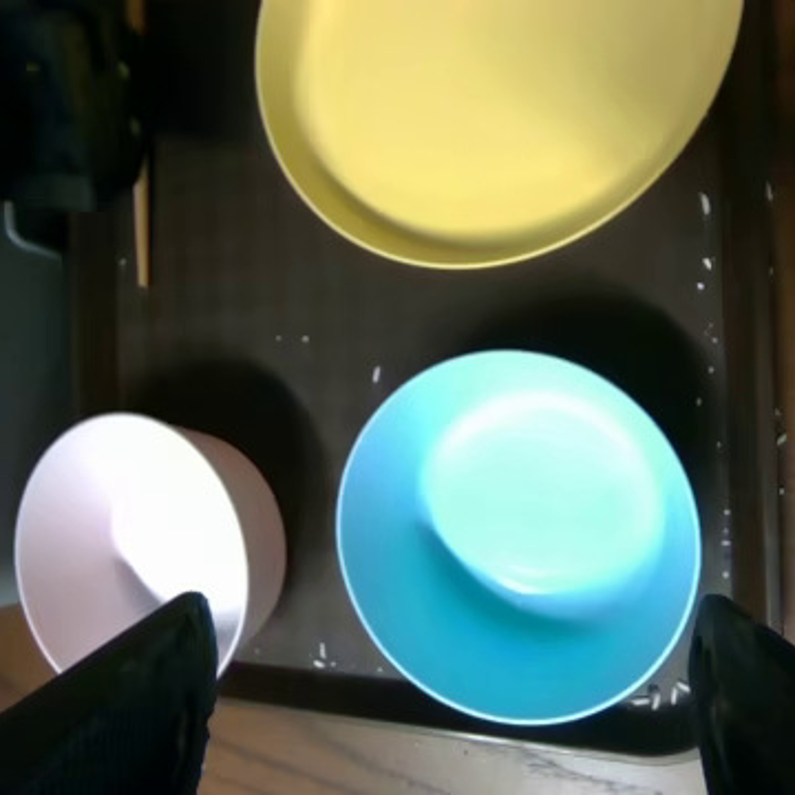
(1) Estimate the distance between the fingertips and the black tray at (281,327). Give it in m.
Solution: 0.237 meters
